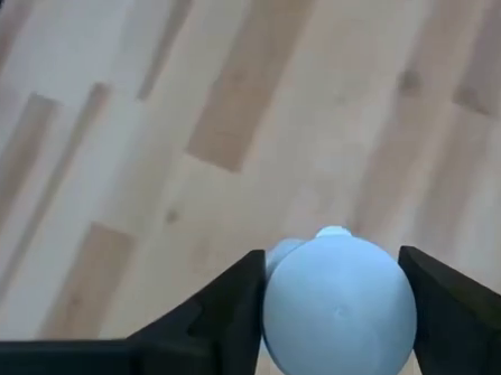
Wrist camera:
Prompt: Q: how far are the fingertips from the white cap? Roughly is fine. Reply in plain English.
Response: Measured from the fingertips, the white cap is 23 mm away.

